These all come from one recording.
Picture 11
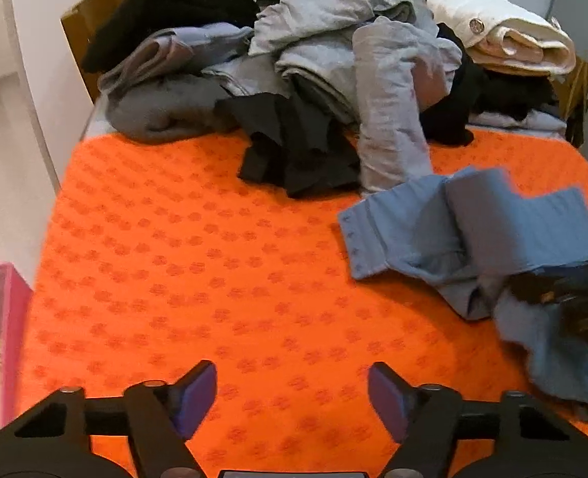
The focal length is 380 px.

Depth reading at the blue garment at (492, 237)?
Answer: roughly 22.7 centimeters
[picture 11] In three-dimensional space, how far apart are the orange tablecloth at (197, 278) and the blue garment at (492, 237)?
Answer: roughly 21.3 centimeters
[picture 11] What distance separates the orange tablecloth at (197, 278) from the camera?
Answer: roughly 28.0 centimeters
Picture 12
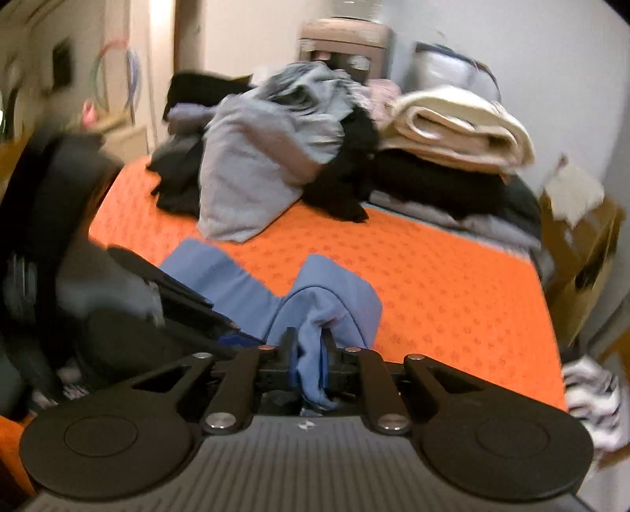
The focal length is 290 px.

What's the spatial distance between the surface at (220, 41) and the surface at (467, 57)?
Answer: roughly 101.4 centimeters
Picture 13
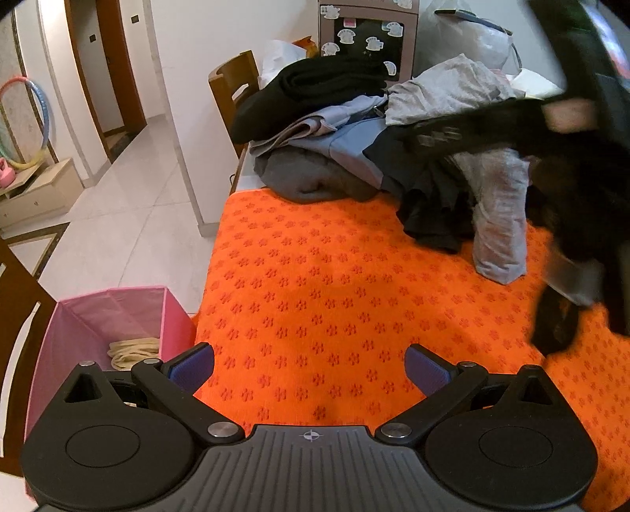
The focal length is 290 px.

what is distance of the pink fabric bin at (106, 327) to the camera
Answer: roughly 50.2 centimeters
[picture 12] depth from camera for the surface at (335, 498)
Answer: roughly 3.5 centimeters
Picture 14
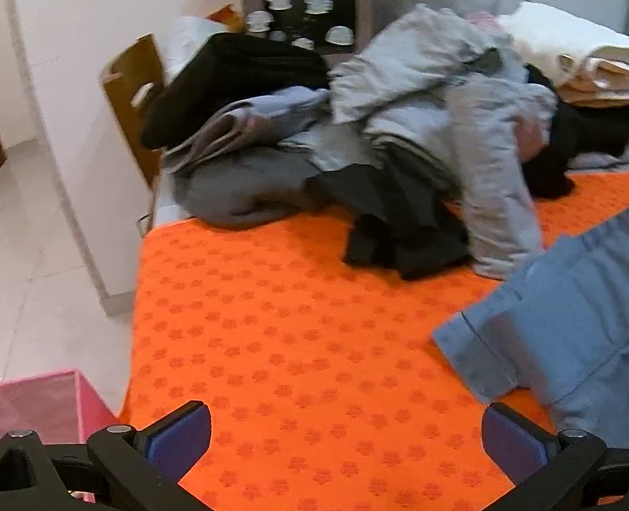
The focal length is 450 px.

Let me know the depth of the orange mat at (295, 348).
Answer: roughly 33.2 centimeters
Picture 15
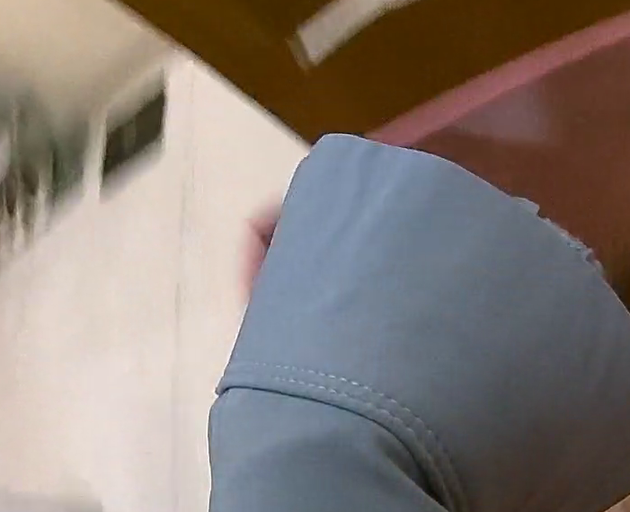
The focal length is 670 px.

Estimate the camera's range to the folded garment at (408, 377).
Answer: roughly 9.3 centimeters
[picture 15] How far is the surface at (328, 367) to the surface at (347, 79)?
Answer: roughly 19.3 centimeters
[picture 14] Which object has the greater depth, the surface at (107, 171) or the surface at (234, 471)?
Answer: the surface at (107, 171)
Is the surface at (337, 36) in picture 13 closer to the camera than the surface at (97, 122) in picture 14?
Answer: yes
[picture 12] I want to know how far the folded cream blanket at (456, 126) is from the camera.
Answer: roughly 31.8 centimeters
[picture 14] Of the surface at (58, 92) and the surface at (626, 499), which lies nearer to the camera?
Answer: the surface at (626, 499)
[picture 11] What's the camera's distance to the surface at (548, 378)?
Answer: roughly 20.1 centimeters
